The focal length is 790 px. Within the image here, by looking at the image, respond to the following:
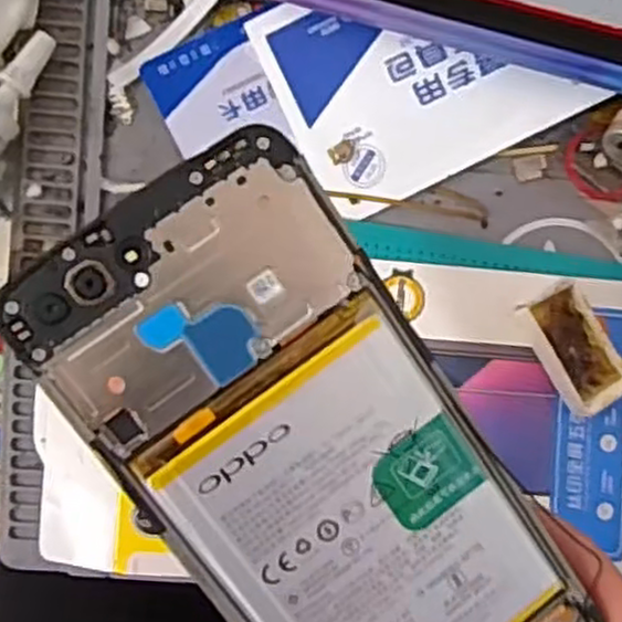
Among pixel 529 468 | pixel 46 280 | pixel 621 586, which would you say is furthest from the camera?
pixel 529 468

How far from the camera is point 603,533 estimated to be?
289mm

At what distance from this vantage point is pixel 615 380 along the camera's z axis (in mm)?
284

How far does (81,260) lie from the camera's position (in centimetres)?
16.3

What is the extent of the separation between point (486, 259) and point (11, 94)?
0.594 feet

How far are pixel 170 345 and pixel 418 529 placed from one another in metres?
0.07

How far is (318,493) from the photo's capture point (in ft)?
0.56

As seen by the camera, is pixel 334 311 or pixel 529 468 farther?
pixel 529 468

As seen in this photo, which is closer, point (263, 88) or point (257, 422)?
point (257, 422)

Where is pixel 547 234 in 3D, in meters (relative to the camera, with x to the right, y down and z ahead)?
(0.092, -0.029, 0.308)

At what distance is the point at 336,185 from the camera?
30.2 cm

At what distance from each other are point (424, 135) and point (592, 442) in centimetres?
13.3

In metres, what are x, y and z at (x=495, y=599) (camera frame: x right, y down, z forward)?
(0.044, 0.069, 0.180)

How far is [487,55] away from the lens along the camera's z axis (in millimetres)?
300

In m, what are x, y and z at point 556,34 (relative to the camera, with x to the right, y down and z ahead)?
(0.087, -0.097, 0.286)

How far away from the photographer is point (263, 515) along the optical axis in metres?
0.17

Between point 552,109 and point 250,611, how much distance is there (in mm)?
217

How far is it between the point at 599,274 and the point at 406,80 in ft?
0.34

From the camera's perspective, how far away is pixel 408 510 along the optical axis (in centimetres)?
17.7

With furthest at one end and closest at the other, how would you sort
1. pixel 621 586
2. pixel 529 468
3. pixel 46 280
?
pixel 529 468 > pixel 621 586 > pixel 46 280

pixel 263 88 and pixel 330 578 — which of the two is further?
pixel 263 88

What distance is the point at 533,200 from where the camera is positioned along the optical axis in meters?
0.31

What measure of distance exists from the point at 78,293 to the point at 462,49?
7.65 inches
